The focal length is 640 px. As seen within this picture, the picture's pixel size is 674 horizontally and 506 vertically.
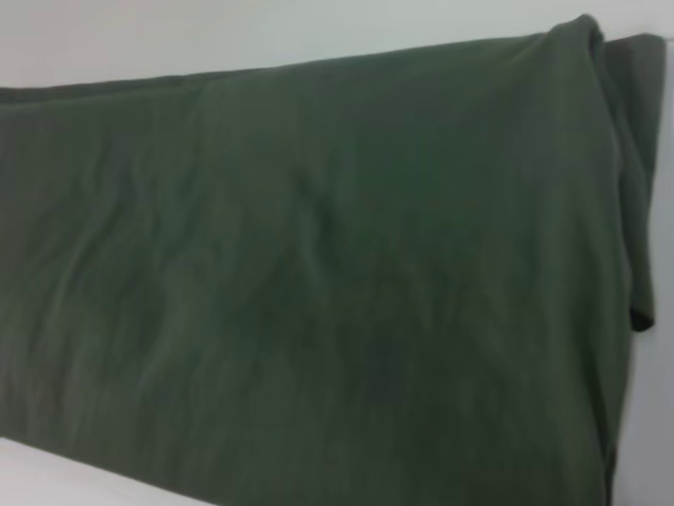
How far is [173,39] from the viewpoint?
1.440 feet

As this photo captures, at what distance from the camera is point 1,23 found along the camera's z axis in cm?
53.3

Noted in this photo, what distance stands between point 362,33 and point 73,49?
0.23 m

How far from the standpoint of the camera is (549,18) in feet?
1.14

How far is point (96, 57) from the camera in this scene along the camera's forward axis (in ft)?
1.52

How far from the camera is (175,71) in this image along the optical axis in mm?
431

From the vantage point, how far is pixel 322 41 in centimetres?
39.5

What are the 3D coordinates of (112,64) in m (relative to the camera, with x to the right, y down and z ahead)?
(-0.164, -0.135, 0.456)

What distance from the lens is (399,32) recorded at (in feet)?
1.24

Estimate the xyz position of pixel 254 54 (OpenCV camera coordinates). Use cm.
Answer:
(-5.7, -12.8, 40.9)

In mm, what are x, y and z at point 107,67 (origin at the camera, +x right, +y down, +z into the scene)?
(-167, -133, 457)

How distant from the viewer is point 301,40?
401 mm

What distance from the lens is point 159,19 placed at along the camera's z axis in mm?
454
